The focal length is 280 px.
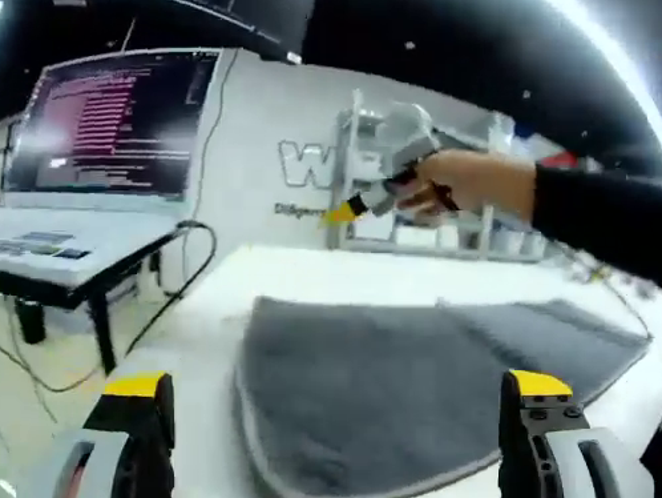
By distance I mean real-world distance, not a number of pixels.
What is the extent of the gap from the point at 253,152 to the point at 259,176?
0.847 ft

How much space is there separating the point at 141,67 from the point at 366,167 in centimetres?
229.5

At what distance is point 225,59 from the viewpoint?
2406mm

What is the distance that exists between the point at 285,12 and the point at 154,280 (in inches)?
100.01

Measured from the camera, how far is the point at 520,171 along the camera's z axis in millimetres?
256

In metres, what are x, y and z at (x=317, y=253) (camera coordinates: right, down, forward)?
(-0.053, 0.017, 1.072)

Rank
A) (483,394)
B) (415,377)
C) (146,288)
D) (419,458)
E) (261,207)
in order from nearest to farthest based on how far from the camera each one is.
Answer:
(419,458) < (483,394) < (415,377) < (146,288) < (261,207)

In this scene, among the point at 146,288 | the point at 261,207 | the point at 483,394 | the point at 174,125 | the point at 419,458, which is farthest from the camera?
the point at 261,207

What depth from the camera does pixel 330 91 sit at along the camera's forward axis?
276.5cm

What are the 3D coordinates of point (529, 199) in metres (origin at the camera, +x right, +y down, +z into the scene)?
(0.219, -0.056, 0.252)

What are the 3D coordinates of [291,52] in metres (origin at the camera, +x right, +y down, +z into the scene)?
(-0.071, -0.353, 0.417)

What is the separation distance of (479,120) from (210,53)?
3472 millimetres

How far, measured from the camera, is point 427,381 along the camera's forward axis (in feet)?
0.789

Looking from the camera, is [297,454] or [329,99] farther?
[329,99]

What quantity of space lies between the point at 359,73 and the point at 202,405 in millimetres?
3407

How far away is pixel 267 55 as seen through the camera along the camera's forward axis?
0.402 metres

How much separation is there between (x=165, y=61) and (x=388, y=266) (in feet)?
2.708

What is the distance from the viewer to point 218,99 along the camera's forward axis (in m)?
2.448

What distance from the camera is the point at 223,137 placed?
253.6cm

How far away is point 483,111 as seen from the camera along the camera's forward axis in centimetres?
318.1

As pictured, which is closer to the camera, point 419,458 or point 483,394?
point 419,458

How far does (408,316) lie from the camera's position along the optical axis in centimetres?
43.4

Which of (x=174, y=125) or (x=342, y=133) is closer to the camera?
(x=174, y=125)
